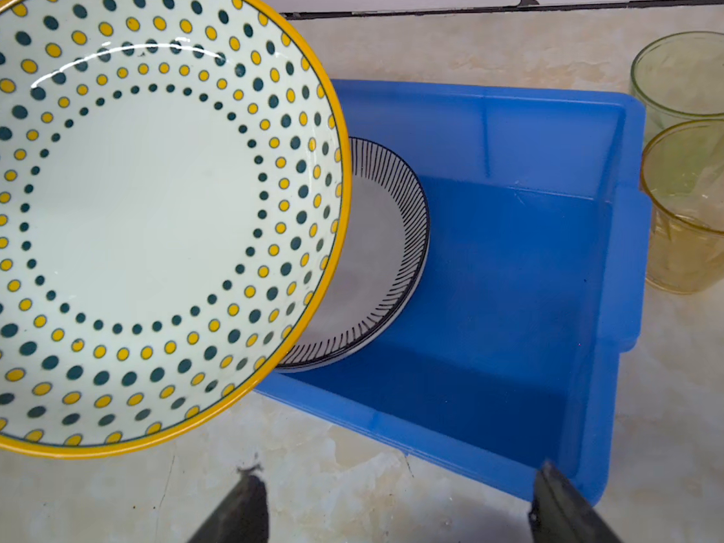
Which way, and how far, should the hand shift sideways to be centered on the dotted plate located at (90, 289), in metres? Left 0.142 metres.
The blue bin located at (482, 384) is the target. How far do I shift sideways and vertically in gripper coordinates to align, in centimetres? Right 6.3 centimetres, then down 13.4 centimetres.
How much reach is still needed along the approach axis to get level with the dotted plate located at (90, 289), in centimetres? 11.3 centimetres.
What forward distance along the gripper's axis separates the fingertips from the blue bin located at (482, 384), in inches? 6.7 inches.
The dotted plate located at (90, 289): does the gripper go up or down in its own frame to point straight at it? Down.
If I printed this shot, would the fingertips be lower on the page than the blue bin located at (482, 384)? Yes.
